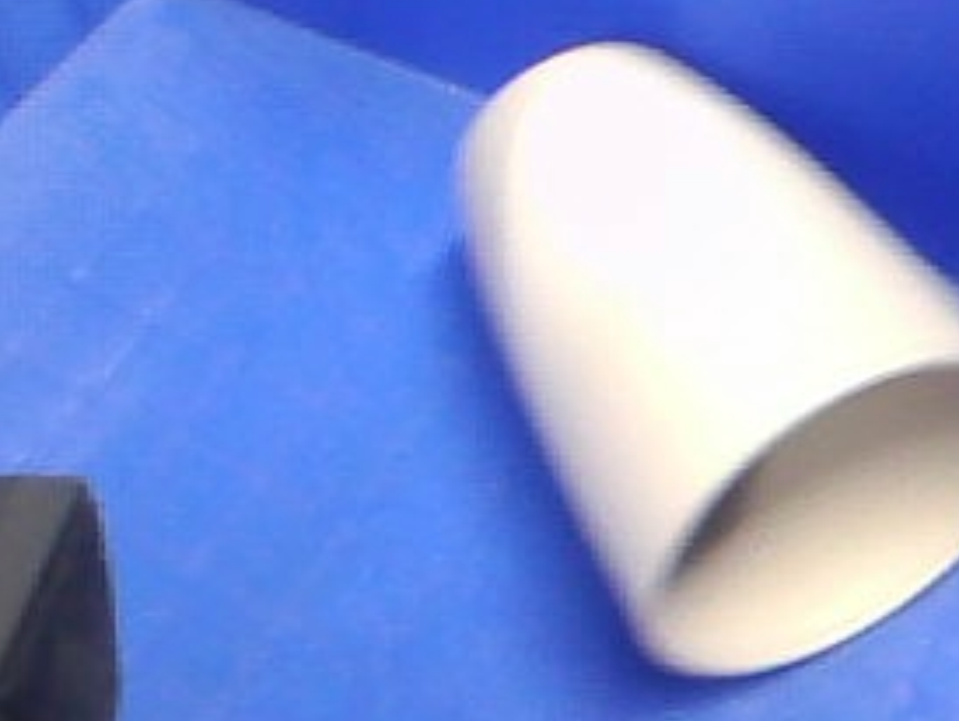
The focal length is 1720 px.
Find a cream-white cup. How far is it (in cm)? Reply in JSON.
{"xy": [789, 425], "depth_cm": 26.0}
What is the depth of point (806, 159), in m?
0.324
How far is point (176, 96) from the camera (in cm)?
40.9
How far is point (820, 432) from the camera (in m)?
0.311
